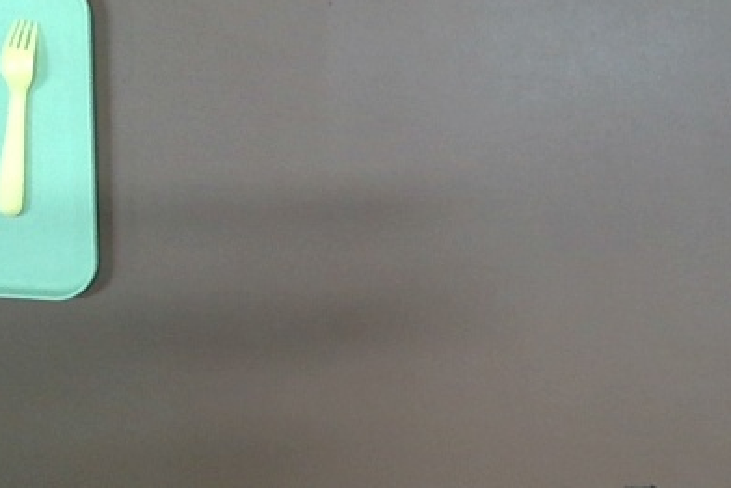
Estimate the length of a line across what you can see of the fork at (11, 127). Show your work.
Actual size ~ 15.7 cm
Edge pixels: (3, 215), (21, 20)
Size in pixels = sqrt((21 - 3)**2 + (215 - 20)**2) = 196 px
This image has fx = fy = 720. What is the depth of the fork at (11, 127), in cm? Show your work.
Depth = focal length * actual size / size in pixels = 720 * 15.7 / 196 = 57.7 cm
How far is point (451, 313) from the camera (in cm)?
61.0
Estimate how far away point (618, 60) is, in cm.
57.4
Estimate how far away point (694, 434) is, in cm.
62.8
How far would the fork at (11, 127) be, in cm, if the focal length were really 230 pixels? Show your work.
Depth = focal length * actual size / size in pixels = 230 * 15.7 / 196 = 18.4 cm
